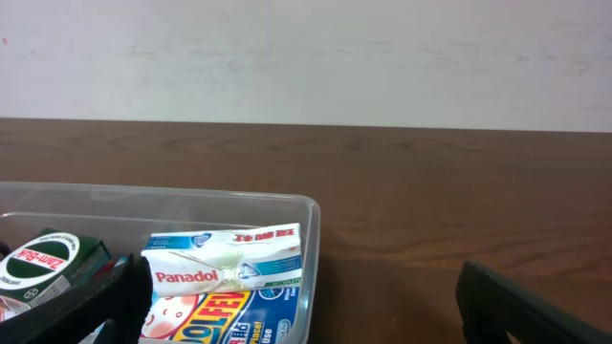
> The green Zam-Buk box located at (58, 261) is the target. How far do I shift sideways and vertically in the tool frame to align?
left: 18.8 cm; down: 9.0 cm
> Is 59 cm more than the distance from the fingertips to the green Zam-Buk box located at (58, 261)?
yes
